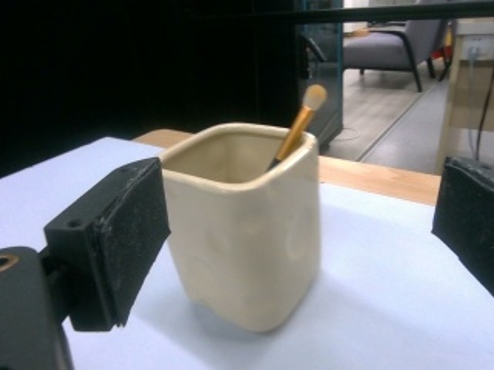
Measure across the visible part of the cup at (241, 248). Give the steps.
Actual size ≈ 13.3 cm
Endpoints: (237, 123), (245, 326)
Size in the image = √((245 − 237)² + (326 − 123)²) = 203 px
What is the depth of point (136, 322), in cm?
22.7
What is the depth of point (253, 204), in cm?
15.8
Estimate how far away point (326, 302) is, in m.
0.23
